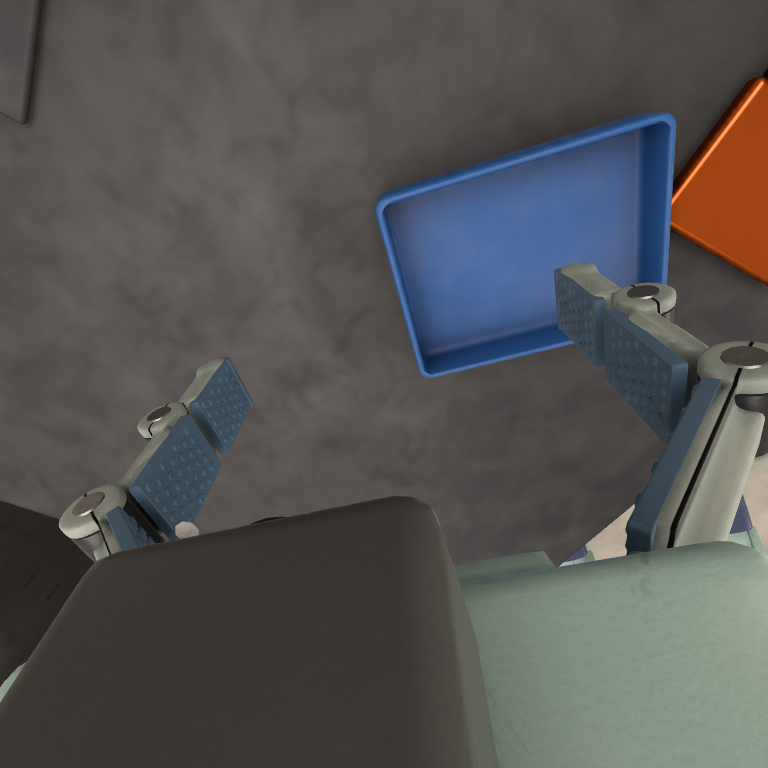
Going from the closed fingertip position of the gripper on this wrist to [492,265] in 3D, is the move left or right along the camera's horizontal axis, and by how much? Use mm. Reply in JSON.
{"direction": "right", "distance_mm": 68}

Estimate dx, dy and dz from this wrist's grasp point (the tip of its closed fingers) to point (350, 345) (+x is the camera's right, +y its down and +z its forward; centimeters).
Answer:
(-2.7, -1.3, 14.5)

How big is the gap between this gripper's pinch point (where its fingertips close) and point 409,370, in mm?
157

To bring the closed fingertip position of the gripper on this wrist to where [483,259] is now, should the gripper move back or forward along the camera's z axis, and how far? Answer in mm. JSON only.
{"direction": "forward", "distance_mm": 109}

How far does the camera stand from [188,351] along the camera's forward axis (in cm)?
31.8

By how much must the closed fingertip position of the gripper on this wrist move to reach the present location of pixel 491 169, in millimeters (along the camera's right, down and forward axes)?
(55, -99, 58)

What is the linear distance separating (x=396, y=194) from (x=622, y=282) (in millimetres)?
165

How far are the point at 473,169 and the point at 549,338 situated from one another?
121 millimetres

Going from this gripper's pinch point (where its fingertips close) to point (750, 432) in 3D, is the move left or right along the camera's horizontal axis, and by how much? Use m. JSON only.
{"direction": "right", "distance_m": 0.069}

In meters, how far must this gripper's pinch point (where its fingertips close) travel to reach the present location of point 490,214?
0.145

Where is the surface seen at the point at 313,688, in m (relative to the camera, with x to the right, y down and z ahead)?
(-0.004, 0.017, 0.023)

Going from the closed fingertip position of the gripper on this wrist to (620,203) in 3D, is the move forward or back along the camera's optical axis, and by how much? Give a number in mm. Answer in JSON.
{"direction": "forward", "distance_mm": 91}

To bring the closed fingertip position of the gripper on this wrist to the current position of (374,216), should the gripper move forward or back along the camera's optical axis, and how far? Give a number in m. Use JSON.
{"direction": "forward", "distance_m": 0.099}

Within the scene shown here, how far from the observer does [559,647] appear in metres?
0.041

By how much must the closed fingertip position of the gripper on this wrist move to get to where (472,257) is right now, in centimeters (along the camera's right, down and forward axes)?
(5.5, -6.7, 10.8)

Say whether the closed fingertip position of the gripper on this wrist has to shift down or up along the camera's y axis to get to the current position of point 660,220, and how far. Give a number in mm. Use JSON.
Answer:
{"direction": "up", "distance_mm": 79}

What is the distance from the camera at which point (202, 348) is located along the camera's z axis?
0.317 metres

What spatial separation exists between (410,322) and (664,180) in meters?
0.159

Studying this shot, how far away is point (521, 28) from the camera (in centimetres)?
22.3

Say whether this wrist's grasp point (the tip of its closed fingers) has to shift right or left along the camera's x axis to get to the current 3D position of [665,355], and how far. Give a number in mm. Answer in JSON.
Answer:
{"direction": "right", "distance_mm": 63}
